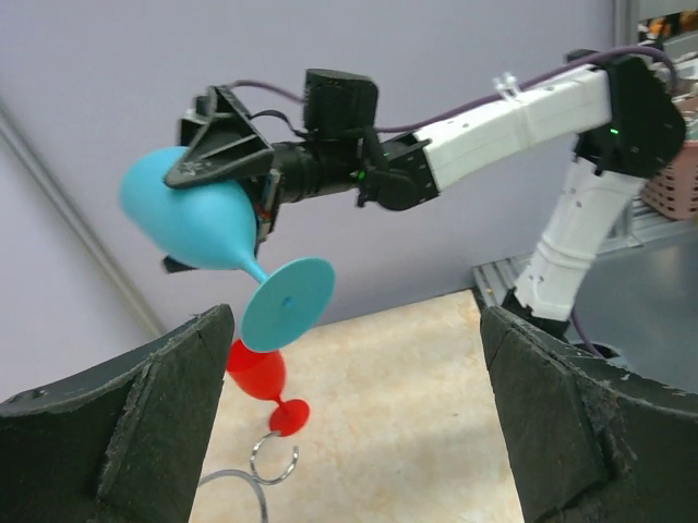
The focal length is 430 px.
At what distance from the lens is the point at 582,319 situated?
69.3 cm

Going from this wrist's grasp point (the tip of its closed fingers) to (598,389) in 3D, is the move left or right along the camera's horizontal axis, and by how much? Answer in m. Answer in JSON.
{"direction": "right", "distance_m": 0.044}

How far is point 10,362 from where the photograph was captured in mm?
656

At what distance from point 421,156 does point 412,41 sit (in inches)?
14.41

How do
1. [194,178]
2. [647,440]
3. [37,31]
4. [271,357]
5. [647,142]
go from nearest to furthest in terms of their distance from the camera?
[647,440] < [194,178] < [647,142] < [271,357] < [37,31]

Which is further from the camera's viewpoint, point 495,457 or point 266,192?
point 495,457

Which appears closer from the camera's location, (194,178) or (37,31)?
(194,178)

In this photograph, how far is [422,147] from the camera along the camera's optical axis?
40.2cm

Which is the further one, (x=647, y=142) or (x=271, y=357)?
(x=271, y=357)

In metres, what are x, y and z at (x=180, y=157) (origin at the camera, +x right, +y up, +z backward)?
(-0.125, 0.076, -0.306)

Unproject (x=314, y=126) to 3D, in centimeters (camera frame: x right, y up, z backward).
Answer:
(-3.7, 12.6, -39.6)

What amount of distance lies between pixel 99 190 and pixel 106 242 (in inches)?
4.63

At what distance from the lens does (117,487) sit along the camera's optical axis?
8.0 centimetres

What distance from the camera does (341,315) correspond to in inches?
38.13

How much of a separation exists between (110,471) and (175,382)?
0.090 ft

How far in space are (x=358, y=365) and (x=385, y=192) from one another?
44.4 centimetres

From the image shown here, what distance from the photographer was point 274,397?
661mm

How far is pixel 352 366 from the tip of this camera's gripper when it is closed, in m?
0.65

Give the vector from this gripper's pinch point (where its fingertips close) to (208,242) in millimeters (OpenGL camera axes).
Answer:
(-103, 33, -148)

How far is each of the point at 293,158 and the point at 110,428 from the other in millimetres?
336

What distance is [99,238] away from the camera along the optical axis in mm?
864

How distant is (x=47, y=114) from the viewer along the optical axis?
733 mm

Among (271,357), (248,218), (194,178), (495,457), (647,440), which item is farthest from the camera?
(271,357)

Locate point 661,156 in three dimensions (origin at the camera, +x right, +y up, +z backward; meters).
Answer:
(0.299, 0.103, -0.410)

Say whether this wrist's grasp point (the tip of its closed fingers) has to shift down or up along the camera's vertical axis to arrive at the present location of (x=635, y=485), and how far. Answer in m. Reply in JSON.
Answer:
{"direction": "down", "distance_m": 0.017}

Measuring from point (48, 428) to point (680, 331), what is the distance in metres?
0.77

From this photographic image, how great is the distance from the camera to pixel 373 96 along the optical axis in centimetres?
39.4
